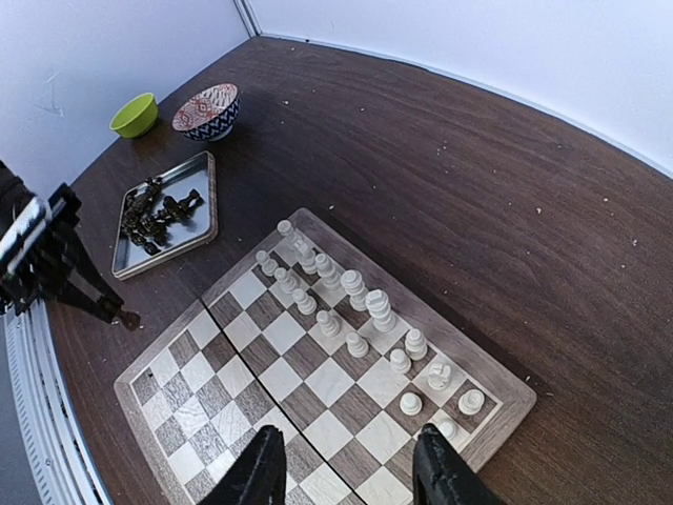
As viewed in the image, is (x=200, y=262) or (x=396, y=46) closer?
(x=200, y=262)

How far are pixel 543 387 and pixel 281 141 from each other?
0.437 m

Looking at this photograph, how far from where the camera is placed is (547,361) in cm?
25.3

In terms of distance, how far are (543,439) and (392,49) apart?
61.0 cm

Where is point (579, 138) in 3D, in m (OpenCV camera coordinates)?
(0.298, -0.139, 0.364)

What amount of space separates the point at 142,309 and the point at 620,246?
0.539 m

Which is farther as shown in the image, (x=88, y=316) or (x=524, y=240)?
(x=88, y=316)

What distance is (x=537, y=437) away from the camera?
22.4cm

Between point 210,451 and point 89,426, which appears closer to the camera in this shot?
point 210,451

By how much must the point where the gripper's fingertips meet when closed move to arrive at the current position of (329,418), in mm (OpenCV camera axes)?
(-11, 73, 159)

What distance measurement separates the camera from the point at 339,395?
260 mm

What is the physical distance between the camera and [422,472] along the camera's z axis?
0.080 metres

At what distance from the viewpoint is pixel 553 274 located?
11.43 inches

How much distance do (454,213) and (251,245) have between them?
0.733ft

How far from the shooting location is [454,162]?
1.275 ft

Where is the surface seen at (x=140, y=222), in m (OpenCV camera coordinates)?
(-0.292, -0.039, 0.460)

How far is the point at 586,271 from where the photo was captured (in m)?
0.282

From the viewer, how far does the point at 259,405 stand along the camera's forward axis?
26.9cm

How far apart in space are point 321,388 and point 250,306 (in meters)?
0.104

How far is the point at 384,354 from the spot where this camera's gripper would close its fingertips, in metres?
0.183

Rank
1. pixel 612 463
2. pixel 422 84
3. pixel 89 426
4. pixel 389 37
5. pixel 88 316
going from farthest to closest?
1. pixel 389 37
2. pixel 422 84
3. pixel 88 316
4. pixel 89 426
5. pixel 612 463

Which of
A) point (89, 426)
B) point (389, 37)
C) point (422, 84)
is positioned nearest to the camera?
point (89, 426)

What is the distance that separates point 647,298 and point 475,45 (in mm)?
398

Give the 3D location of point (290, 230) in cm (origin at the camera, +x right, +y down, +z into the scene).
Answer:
(-5.1, -1.9, 35.0)

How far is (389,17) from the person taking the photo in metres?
0.505

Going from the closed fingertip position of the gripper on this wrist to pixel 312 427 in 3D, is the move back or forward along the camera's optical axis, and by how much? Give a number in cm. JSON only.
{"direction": "forward", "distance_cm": 15.8}

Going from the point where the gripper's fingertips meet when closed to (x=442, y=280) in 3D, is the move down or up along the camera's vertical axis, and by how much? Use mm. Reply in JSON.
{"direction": "up", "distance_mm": 27}
